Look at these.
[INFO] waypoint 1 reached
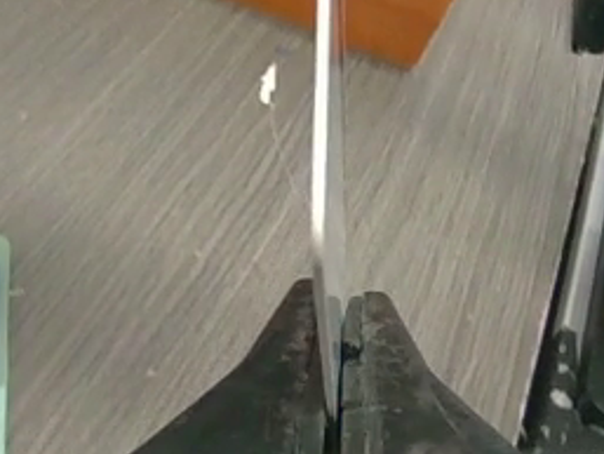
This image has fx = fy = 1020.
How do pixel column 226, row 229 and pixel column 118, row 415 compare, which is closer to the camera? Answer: Pixel column 118, row 415.
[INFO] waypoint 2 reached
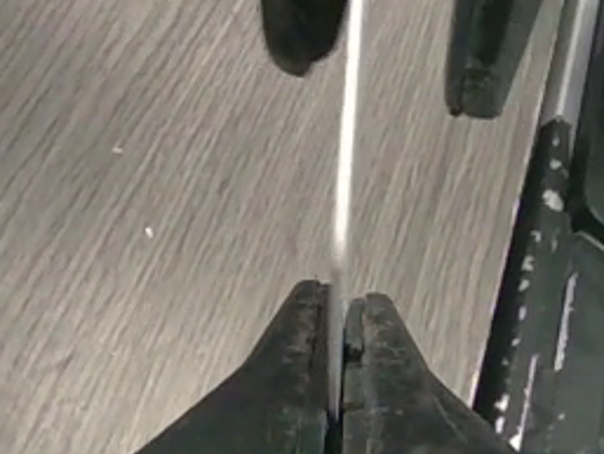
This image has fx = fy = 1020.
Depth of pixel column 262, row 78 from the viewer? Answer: 304 mm.
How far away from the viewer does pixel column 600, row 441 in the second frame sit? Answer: 316 mm.
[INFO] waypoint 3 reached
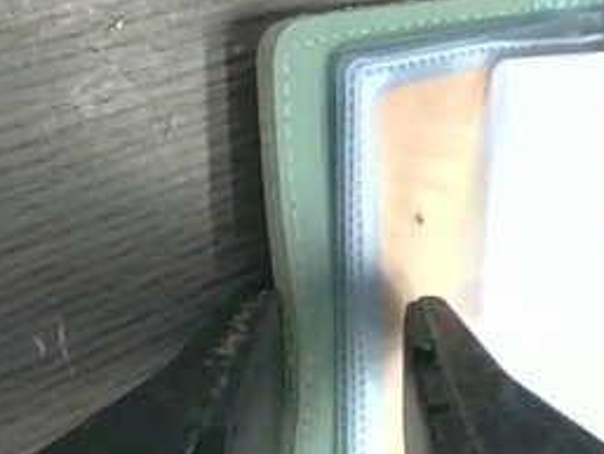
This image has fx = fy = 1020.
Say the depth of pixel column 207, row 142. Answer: 140 mm.
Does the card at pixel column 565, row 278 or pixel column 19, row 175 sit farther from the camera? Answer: The card at pixel column 565, row 278.
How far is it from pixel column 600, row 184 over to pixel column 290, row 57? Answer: 68 mm.
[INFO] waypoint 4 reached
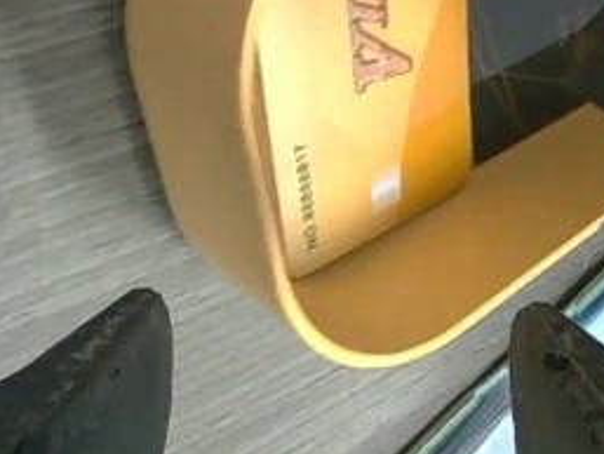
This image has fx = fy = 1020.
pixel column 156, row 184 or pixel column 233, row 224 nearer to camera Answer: Pixel column 233, row 224.
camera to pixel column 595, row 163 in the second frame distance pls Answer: 358 mm.
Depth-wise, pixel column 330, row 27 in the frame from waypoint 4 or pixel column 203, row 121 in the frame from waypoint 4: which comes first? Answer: Pixel column 203, row 121 in the frame from waypoint 4.
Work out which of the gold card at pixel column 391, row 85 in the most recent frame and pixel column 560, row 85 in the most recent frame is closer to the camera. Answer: The gold card at pixel column 391, row 85 in the most recent frame.
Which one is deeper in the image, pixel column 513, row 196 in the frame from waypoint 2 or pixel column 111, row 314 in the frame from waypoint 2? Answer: Pixel column 513, row 196 in the frame from waypoint 2.
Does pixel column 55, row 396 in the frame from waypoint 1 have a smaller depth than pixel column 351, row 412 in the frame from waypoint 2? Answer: No.
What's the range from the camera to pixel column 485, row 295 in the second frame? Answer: 317 mm.
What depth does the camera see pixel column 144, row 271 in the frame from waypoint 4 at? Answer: 204 mm.
